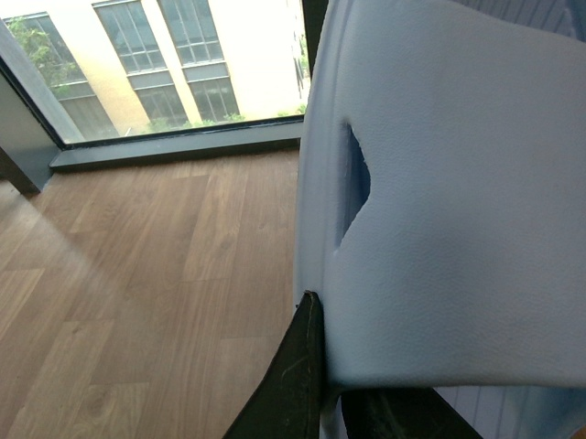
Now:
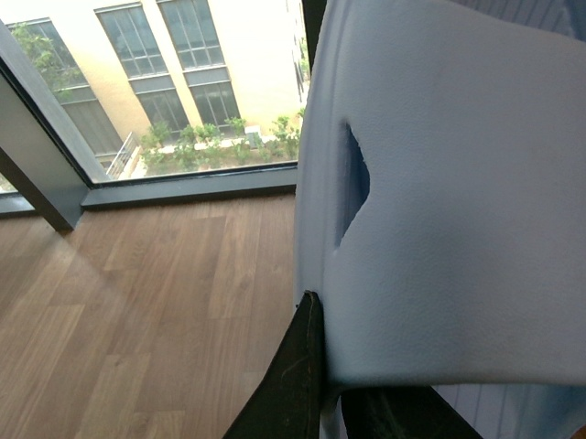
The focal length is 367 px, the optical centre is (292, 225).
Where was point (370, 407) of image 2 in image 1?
on the gripper
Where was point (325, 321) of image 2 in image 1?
on the gripper
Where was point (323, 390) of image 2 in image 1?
on the gripper
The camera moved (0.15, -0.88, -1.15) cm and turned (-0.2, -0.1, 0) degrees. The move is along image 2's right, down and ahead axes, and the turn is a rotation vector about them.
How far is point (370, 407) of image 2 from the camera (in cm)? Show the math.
In image 1: it moves with the camera, so can't triangulate
Estimated depth: about 6.1 cm
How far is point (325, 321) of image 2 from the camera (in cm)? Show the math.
In image 1: it moves with the camera, so can't triangulate
Estimated depth: about 8.2 cm
